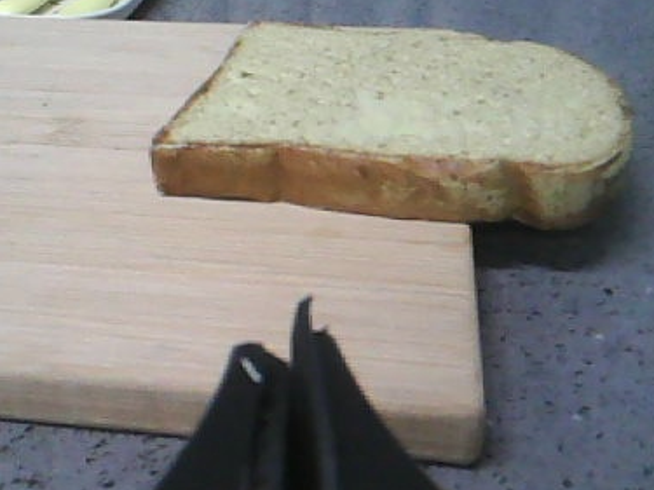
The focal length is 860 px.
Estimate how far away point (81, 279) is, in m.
0.231
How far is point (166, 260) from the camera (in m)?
0.238
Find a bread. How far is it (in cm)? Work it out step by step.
Location: (382, 121)
Edge pixels: (181, 106), (630, 138)
Size in pixels = √((630 − 181)² + (138 − 106)²) = 450 px
True size ≈ 13.9 cm
Depth = focal length × true size / size in pixels = 860 × 13.9 / 450 = 26.6 cm
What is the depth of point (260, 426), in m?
0.089
